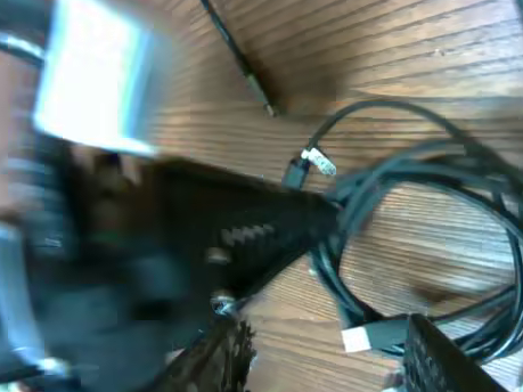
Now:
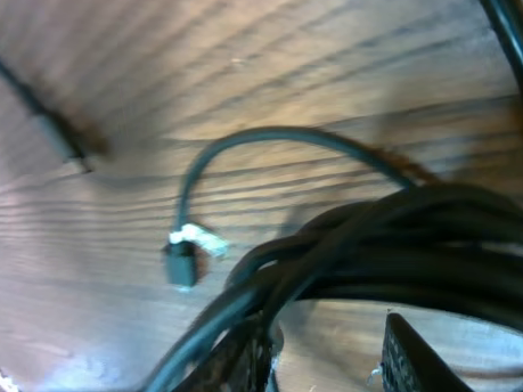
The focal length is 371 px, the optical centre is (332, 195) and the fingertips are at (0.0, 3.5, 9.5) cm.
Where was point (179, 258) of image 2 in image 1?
[299, 169]
